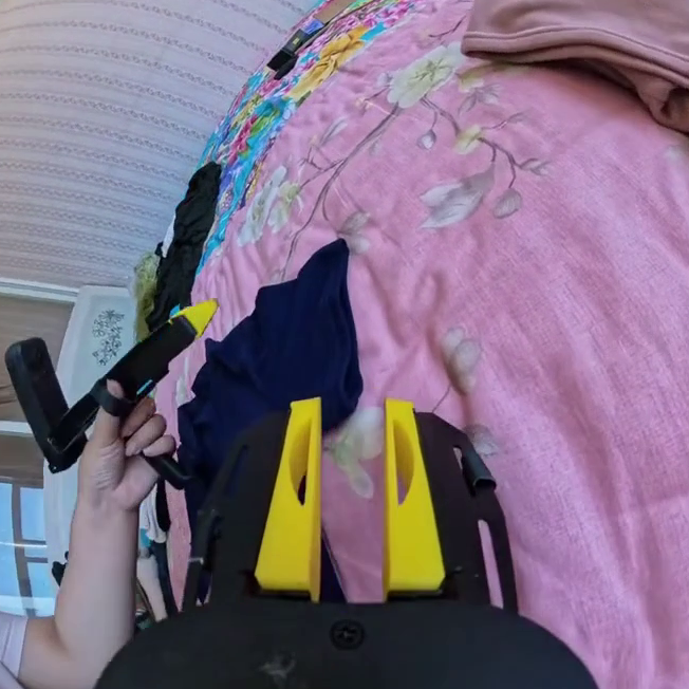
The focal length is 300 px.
Let me know the depth of the spot at pixel (374, 545). In cm, please. Reply in plain English. 17.4 cm, roughly.
Distance of the spot at pixel (483, 236) from the lens, in cm? Reply in plain English. I'd estimate 17.5 cm.
Along the viewing direction, how far away is the spot at pixel (171, 291), in cm? Reply in plain English. Maybe 93.0 cm.
How far away does the spot at pixel (274, 639) sit from the point where this was shot, in cm? Reply in plain English. Close to 3.4 cm.
